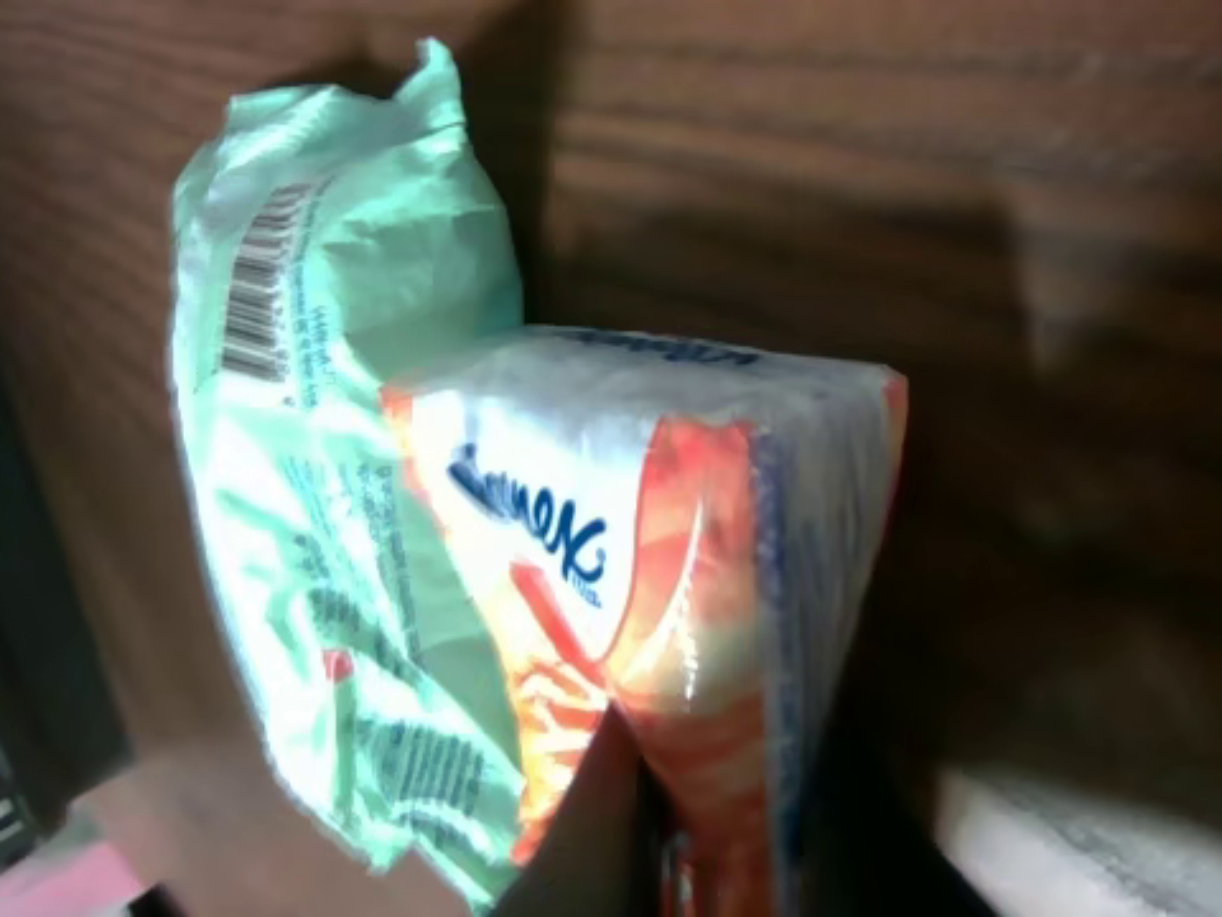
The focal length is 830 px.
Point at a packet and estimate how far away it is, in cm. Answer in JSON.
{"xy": [347, 276], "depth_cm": 9.2}
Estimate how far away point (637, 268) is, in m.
0.094
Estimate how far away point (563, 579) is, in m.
0.074
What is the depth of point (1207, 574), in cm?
6.6
